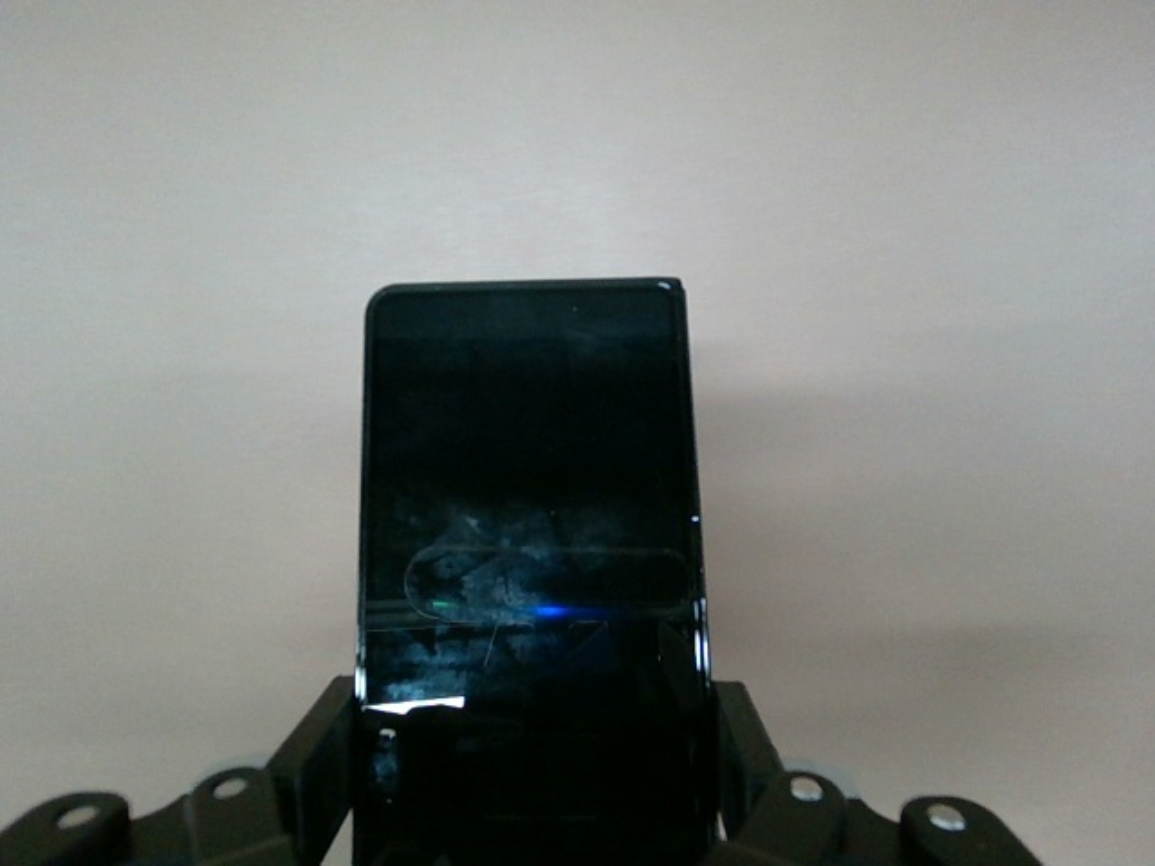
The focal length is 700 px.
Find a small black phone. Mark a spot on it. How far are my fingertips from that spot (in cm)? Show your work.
Where the fingertips would meet: at (539, 705), depth ~ 16.4 cm
Small black phone: at (535, 695), depth ~ 12.7 cm
Ahead = object depth - fingertip depth = 12.7 - 16.4 = -3.7 cm
Right of the fingertips ~ 0.2 cm
Down from the fingertips ~ -1.6 cm
Straight-line distance = sqrt(ahead**2 + right**2 + down**2) = sqrt((-3.7)**2 + 0.2**2 + (-1.6)**2) = 4.0 cm
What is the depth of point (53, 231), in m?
0.290
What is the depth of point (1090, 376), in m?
0.309
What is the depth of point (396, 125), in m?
0.285
